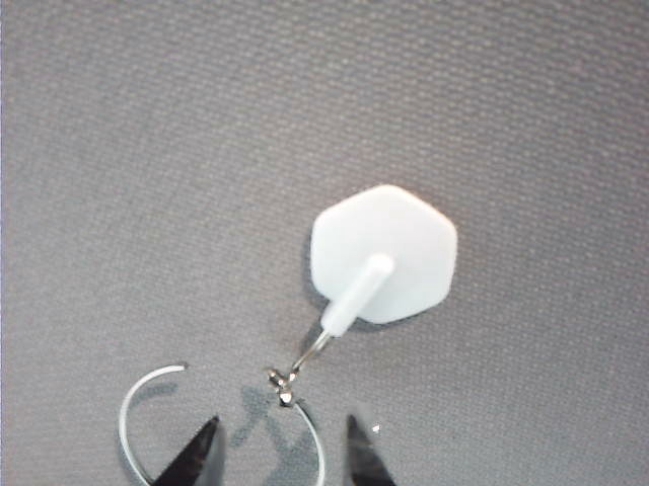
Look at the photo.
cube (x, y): Can't see any cube.
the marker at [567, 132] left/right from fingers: Not in frame.
